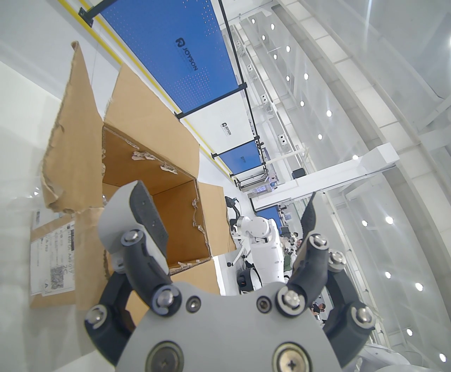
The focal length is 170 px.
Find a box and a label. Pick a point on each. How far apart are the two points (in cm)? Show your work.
Box: at (91, 156), depth: about 17.4 cm
Label: at (52, 267), depth: about 20.1 cm
Gap across the image: about 16.1 cm
Depth gap = 20.1 - 17.4 = 2.7 cm
Total distance = sqrt(gap across the image^2 + depth gap^2) = sqrt(16.1^2 + 2.7^2) = 16.3 cm
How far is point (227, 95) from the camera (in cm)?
237.4
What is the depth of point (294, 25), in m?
6.097
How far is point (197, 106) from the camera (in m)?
2.461
